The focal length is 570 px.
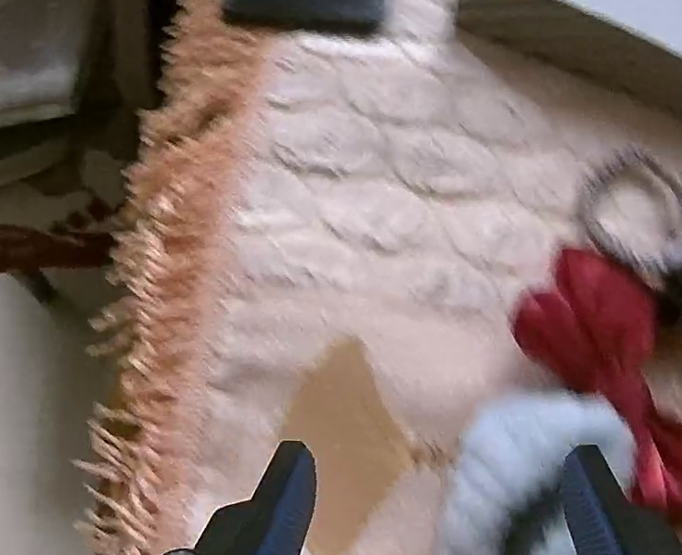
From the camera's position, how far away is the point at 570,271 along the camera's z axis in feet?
0.61

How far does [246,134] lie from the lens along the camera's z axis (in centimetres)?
21.1

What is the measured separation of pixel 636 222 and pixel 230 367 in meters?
0.17

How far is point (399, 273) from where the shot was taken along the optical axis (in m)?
0.20

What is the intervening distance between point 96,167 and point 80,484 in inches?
22.72

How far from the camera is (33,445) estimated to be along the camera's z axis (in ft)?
2.98

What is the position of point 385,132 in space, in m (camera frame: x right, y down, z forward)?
(0.016, -0.056, 0.216)

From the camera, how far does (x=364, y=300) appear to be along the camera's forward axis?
0.622 ft

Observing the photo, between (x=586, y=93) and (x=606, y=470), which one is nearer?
(x=606, y=470)

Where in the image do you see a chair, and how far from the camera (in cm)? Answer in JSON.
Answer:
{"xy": [8, 58], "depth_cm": 56.6}

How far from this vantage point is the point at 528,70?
23.6 cm

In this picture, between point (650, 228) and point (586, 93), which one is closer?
point (650, 228)

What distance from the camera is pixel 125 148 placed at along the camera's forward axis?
24.52 inches

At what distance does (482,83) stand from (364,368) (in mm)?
133

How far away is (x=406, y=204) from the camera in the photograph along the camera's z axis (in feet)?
0.68

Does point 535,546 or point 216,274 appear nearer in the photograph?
point 535,546

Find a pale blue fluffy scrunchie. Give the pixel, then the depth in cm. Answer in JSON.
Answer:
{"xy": [519, 522], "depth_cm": 13.1}

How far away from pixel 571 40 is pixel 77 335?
0.99m

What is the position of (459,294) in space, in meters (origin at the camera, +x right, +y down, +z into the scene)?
(0.041, 0.006, 0.195)
